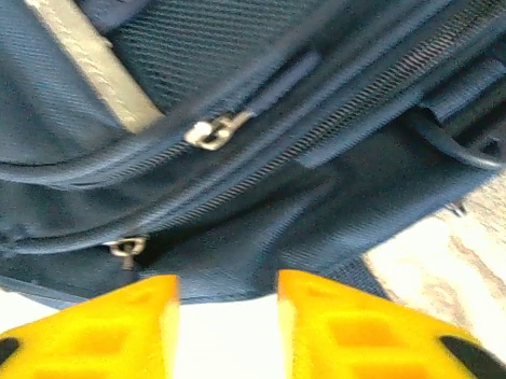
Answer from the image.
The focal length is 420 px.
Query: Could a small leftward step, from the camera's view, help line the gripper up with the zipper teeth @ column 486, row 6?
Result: no
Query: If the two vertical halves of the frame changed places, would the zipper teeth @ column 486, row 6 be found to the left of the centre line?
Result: yes
